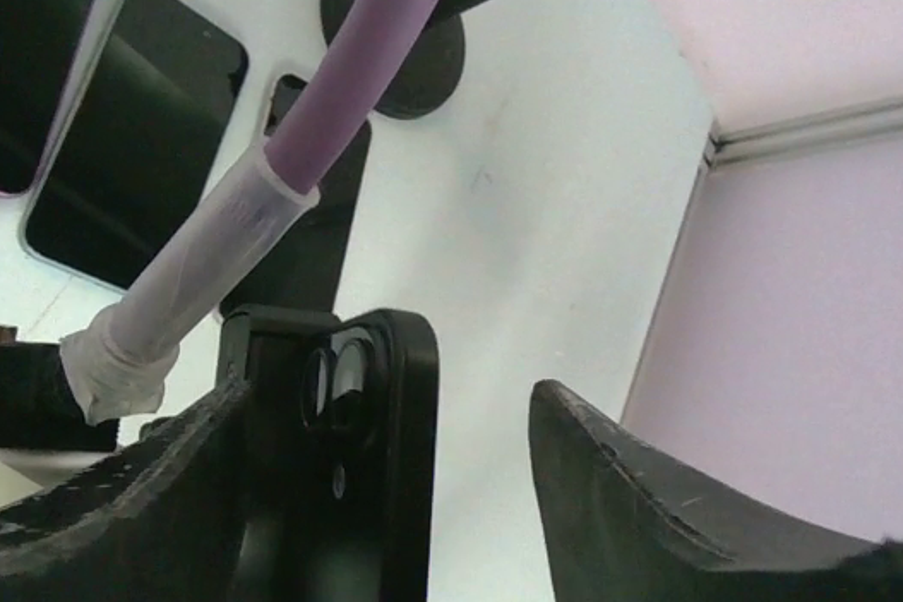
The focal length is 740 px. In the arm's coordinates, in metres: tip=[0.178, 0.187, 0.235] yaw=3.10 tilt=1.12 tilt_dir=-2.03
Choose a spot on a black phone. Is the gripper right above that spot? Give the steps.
Black phone: pixel (122, 187)
Spot straight below the gripper: (64, 381)
Error right in the image ≈ 0.023 m
Error up in the image ≈ 0.090 m
Image right, in the arm's axes = (cos(yaw), sin(yaw)) = (cos(3.10), sin(3.10)) = (-0.999, 0.042)
Image up, in the arm's axes = (-sin(yaw), cos(yaw)) = (-0.042, -0.999)
Move = error right × image right + error up × image up = 0.023 × (-0.999, 0.042) + 0.090 × (-0.042, -0.999) = (-0.027, -0.089) m
Target = tip + move = (0.178, 0.187) + (-0.027, -0.089) = (0.151, 0.098) m
Distance to move = √((-0.027)² + (-0.089)²) = 0.093 m
Lined up (within 0.02 m)? 0.093 ≥ 0.02, so no
